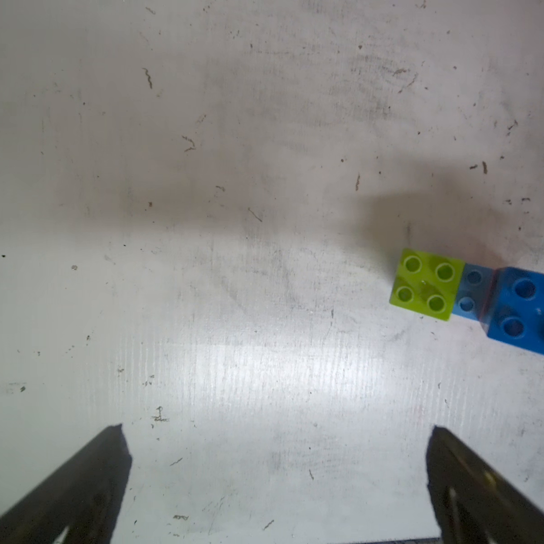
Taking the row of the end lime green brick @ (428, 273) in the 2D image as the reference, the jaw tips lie below it.
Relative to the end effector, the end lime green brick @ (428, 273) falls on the right.
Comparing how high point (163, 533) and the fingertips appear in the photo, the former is lower.
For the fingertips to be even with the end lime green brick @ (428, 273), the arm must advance 96 mm.
